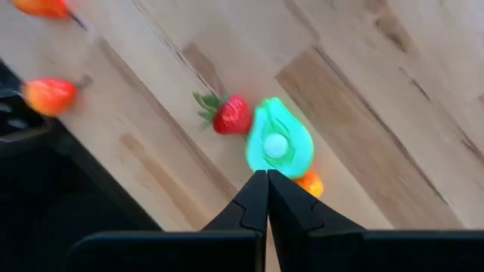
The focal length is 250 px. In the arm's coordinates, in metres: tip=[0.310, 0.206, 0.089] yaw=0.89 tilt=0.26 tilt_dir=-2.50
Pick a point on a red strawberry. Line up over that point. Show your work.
Red strawberry: pixel (229, 117)
Where the gripper would land: (286, 134)
Error right in the image ~ -0.040 m
Error up in the image ~ 0.011 m
Image right, in the arm's axes = (cos(yaw), sin(yaw)) = (cos(0.89), sin(0.89)) = (0.629, 0.777)
Image up, in the arm's axes = (-sin(yaw), cos(yaw)) = (-0.777, 0.629)
Move = error right * image right + error up * image up = -0.040 * (0.629, 0.777) + 0.011 * (-0.777, 0.629) = (-0.034, -0.024) m
Goal = tip + move = (0.310, 0.206) + (-0.034, -0.024) = (0.276, 0.182) m
Length of the move = sqrt((-0.034)**2 + (-0.024)**2) = 0.042 m
Lined up to begin with (within 0.02 m)? 0.042 >= 0.02, so no
